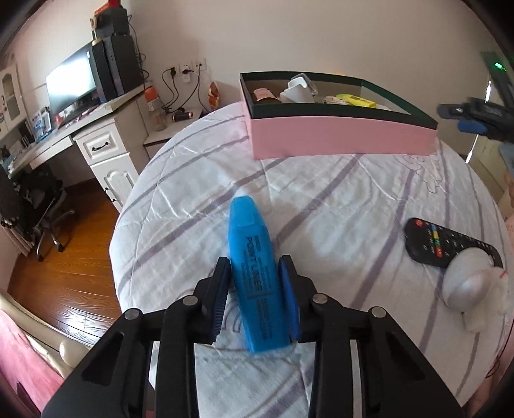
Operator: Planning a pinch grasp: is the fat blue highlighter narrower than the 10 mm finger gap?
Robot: nope
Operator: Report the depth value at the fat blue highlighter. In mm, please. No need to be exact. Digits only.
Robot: 97
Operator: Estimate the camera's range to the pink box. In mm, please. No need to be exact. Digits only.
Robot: 194
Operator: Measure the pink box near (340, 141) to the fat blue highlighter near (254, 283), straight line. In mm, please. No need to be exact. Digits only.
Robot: 178
